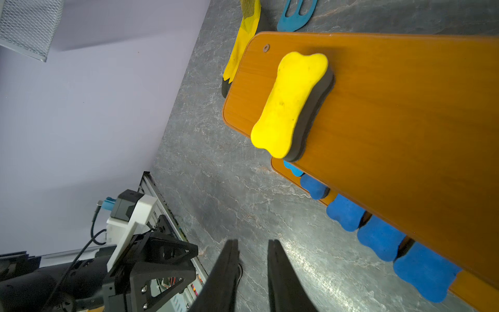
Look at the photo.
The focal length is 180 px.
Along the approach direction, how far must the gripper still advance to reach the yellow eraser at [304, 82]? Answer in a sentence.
The approach depth from the fingertips to the yellow eraser is about 2.5in.
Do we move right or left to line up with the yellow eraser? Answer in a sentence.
From the hand's current position, the yellow eraser is to the right.
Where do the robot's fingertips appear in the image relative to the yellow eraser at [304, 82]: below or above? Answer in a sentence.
The robot's fingertips appear below the yellow eraser at [304, 82] in the image.
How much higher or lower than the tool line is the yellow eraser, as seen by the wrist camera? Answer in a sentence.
The vertical component of the yellow eraser's offset from the gripper axis, in the wrist image, is 2.9in up.
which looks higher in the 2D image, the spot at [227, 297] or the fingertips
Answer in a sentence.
The fingertips are higher in the 2D image.
